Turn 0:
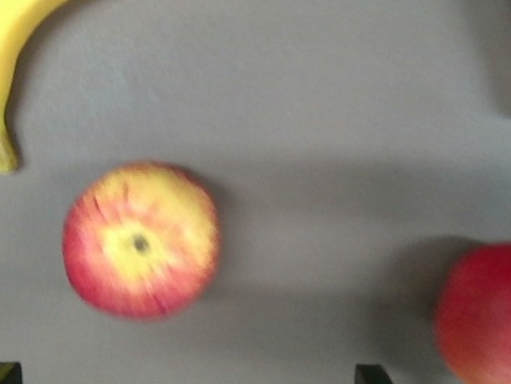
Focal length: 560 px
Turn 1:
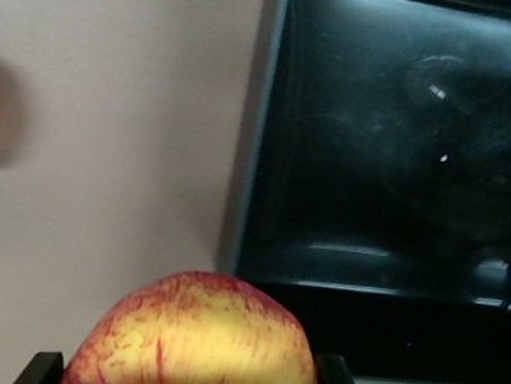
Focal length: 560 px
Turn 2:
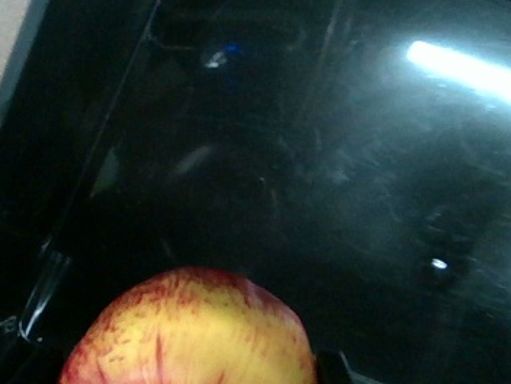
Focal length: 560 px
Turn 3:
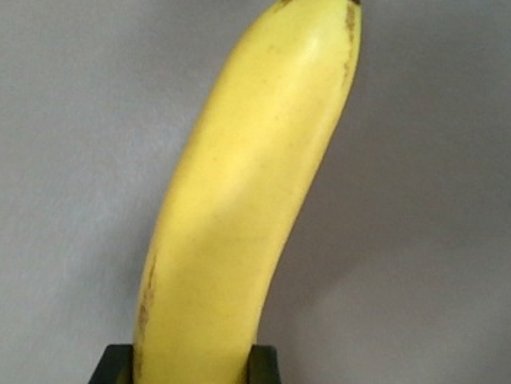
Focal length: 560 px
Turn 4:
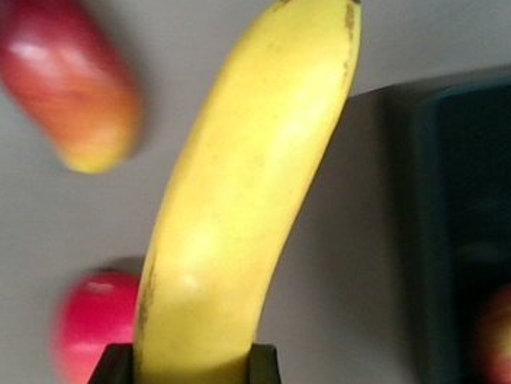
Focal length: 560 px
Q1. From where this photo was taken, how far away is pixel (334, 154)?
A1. In this image, the depth of pixel (334, 154) is roughly 375 millimeters.

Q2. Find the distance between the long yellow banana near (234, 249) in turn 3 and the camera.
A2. The distance from the camera to the long yellow banana near (234, 249) in turn 3 is 140 millimeters.

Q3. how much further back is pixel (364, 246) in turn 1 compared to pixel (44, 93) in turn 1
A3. From the viewpoint, pixel (364, 246) in turn 1 is farther than pixel (44, 93) in turn 1 by approximately 70 millimeters.

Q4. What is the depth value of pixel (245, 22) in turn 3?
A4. The z-distance from the camera to pixel (245, 22) in turn 3 is 193 millimeters.

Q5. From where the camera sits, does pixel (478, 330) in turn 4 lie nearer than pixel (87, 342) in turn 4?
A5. No

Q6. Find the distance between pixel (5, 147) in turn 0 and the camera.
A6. The depth at pixel (5, 147) in turn 0 is 287 millimeters.

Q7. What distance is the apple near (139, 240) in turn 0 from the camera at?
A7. The apple near (139, 240) in turn 0 has a depth from the camera of 243 millimeters.

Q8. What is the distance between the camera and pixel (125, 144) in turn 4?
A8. Pixel (125, 144) in turn 4 is at a depth of 329 millimeters.

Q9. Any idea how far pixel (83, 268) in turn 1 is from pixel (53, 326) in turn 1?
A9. The real-world distance between pixel (83, 268) in turn 1 and pixel (53, 326) in turn 1 is approximately 55 millimeters.

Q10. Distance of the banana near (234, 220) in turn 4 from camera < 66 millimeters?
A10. No

